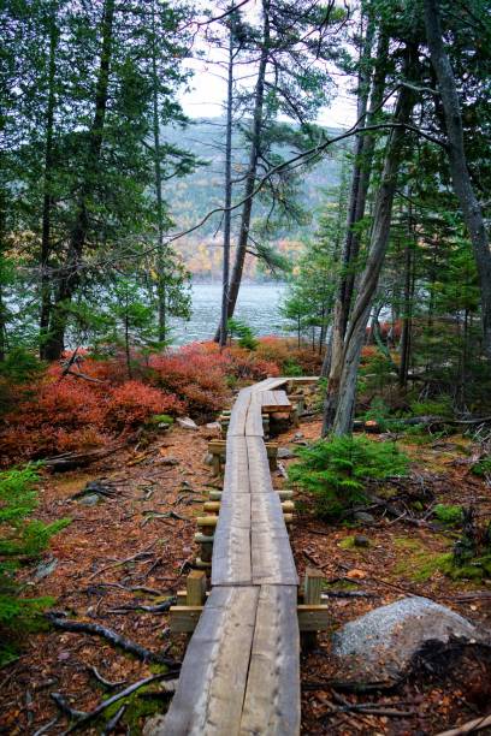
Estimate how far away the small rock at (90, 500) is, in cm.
600.6
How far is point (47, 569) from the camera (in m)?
4.277
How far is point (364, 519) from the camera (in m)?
5.082
